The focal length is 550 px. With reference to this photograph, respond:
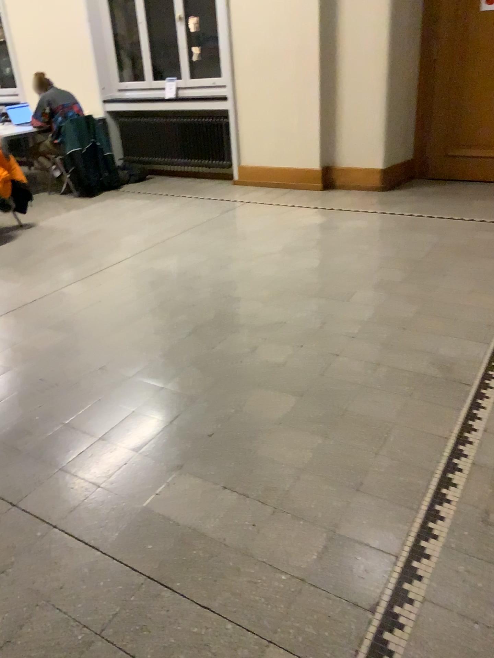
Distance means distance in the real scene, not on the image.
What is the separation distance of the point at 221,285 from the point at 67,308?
97 cm

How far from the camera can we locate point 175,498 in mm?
1850

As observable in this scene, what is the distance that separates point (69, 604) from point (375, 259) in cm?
291

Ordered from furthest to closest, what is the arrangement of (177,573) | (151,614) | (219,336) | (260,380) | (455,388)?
(219,336) > (260,380) > (455,388) > (177,573) > (151,614)

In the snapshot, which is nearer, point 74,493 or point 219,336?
point 74,493

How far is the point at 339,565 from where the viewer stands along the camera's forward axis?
1.57 metres

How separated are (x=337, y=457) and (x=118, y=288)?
84.6 inches

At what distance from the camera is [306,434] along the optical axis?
6.93ft

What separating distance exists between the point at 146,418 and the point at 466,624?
1359 mm

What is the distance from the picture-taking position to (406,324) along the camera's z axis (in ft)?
9.45

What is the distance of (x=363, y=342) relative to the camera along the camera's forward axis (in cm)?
274

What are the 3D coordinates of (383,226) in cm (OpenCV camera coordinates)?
(111, -78, 444)

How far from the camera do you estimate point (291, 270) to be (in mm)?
3705

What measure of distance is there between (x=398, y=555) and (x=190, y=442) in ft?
2.85

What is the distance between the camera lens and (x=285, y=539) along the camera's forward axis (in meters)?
1.66

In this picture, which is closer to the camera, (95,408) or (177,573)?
(177,573)

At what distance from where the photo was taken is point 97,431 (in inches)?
87.0

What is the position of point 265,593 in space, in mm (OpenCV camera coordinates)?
(52, 745, 1499)

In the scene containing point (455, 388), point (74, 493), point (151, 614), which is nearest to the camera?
point (151, 614)

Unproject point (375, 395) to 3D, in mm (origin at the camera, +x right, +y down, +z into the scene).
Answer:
(548, 313, 2312)

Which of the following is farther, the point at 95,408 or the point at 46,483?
the point at 95,408

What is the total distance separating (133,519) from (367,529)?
744 mm

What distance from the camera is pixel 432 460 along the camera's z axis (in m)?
1.93
